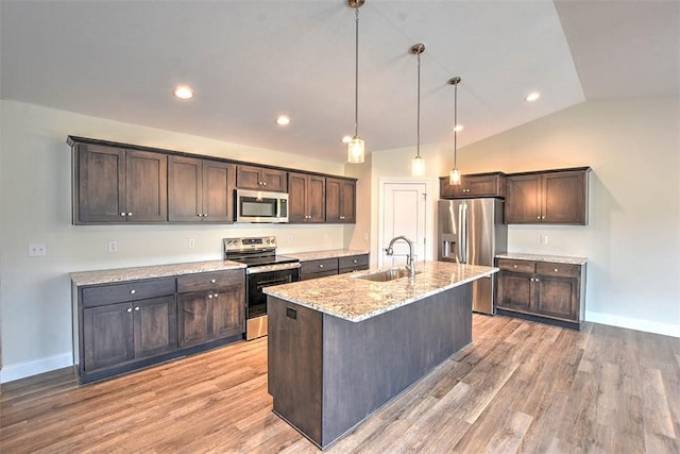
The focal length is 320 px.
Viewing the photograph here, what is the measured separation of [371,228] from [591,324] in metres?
3.38

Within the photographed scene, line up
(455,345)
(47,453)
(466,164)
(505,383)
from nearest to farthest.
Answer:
(47,453) → (505,383) → (455,345) → (466,164)

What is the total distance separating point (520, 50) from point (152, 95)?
3.43 meters

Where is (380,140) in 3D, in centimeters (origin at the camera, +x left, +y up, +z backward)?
(-63, 132, -492)

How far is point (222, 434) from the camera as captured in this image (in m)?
2.16

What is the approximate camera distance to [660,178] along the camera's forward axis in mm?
4047

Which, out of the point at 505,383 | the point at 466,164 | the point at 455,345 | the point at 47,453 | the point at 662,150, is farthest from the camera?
the point at 466,164

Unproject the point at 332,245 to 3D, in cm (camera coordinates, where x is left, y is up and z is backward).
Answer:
(14, -32, -571)

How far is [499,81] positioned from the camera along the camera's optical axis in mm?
3531

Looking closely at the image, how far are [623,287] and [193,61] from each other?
569cm

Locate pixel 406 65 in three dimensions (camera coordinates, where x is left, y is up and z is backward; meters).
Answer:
(-0.63, 1.53, -3.05)

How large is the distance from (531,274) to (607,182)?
1.59 m

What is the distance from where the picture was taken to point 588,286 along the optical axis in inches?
179

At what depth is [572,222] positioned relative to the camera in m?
4.40

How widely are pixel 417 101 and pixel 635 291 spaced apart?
383 centimetres

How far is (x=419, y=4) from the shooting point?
2.31 metres

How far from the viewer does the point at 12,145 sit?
2.85m

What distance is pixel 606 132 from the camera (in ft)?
14.3

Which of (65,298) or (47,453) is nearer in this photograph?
(47,453)

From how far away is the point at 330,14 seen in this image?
2301 millimetres

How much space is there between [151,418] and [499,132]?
5675 mm

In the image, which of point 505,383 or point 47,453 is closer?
point 47,453

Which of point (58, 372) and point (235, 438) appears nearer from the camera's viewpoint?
point (235, 438)
